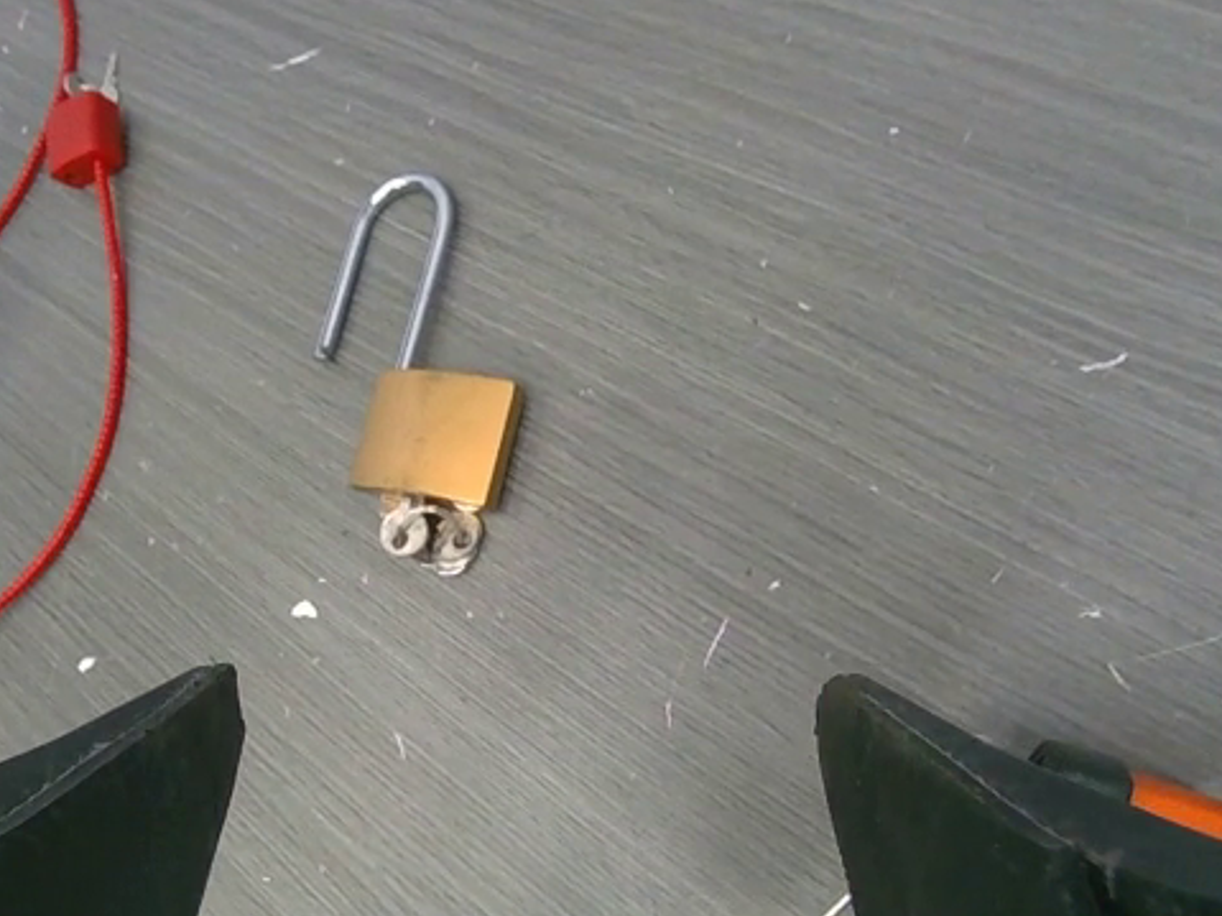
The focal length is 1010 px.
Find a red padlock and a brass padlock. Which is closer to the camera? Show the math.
Red padlock: pixel (85, 121), depth ≈ 44.0 cm
Brass padlock: pixel (437, 440), depth ≈ 34.4 cm
Depths: 34.4 < 44.0
Closer: brass padlock
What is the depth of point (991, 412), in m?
0.293
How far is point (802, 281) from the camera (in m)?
0.322
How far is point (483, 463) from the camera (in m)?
0.337
